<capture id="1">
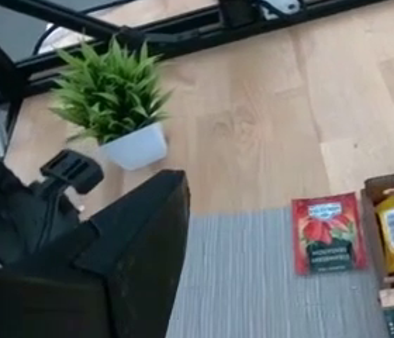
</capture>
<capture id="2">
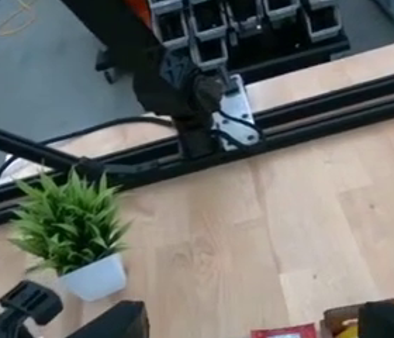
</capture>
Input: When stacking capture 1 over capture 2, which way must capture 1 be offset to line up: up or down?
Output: down
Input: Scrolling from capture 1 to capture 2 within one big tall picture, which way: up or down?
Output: up
